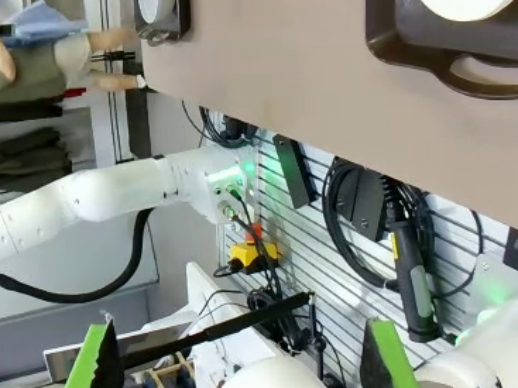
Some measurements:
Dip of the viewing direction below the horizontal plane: 27 deg
